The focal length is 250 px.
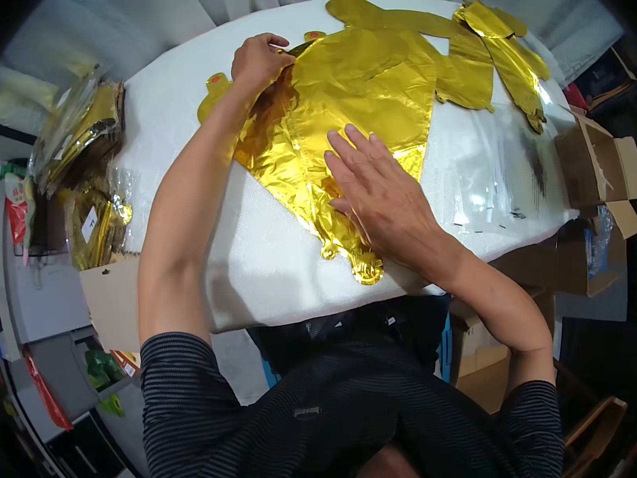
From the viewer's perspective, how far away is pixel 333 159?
26.6 cm

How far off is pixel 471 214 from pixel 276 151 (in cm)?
29.5

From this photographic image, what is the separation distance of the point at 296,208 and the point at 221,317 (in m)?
0.190

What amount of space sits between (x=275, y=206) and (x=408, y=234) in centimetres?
17.8

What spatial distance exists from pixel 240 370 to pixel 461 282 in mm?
1170

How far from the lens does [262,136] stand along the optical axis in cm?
35.0

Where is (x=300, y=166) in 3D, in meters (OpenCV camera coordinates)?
(-0.024, -0.098, 0.324)

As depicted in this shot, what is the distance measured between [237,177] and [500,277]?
37.2 centimetres

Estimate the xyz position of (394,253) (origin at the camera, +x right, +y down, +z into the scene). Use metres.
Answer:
(0.079, 0.014, 0.246)

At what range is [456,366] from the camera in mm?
582

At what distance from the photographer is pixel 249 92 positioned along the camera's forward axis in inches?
10.23

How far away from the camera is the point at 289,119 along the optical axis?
1.081 ft

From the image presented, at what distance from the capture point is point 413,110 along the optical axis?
1.037 ft

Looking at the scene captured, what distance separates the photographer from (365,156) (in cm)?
24.9

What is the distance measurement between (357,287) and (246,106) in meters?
0.276

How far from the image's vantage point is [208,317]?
1.070 feet

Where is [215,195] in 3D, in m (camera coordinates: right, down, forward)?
(-0.118, -0.051, 0.263)

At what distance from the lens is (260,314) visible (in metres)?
0.323
